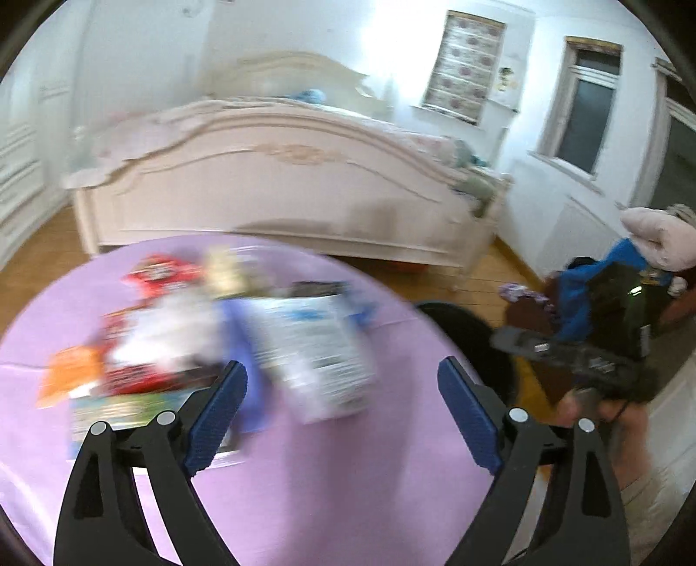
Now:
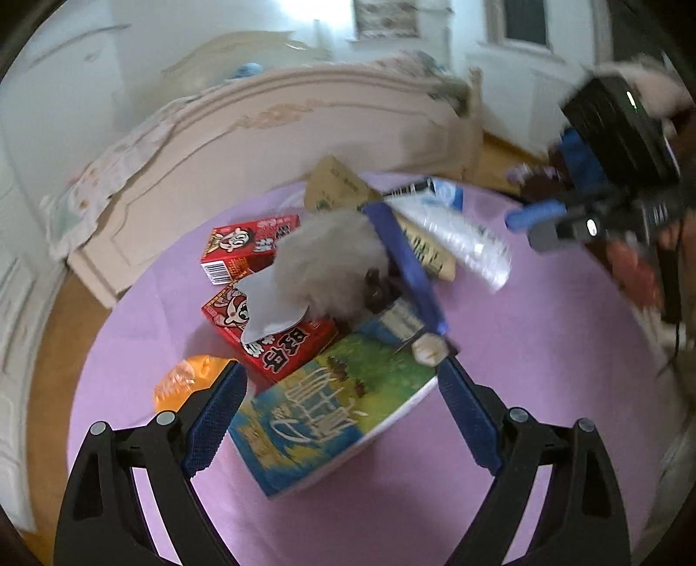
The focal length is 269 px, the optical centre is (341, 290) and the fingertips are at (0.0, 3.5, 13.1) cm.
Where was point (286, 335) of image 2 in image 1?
[135, 368]
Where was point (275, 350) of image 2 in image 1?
[123, 374]
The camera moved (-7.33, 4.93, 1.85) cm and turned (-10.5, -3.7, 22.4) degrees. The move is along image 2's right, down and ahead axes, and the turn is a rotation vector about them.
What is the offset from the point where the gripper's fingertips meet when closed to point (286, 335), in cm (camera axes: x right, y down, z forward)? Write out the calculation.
Match in image 1: (135, 368)
Lens distortion: too large to triangulate
Depth by eye: about 15.8 cm
Right of the camera: about -3.4 cm
Down from the camera: about 2.7 cm
Offset = (right, down, depth) - fingertips = (-3.4, 2.7, 15.8) - (0.0, 3.5, 13.1) = (-3.4, -0.8, 2.7) cm
If I closed now, would that point be between the fingertips? no
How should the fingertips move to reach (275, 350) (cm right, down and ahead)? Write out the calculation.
Match in image 1: (123, 374)
Lens distortion: too large to triangulate
Depth by eye: about 15.3 cm
Right of the camera: about -3.9 cm
Down from the camera: about 3.5 cm
Offset = (right, down, depth) - fingertips = (-3.9, 3.5, 15.3) - (0.0, 3.5, 13.1) = (-3.9, 0.0, 2.2) cm
If I closed now, would that point be between the fingertips? no
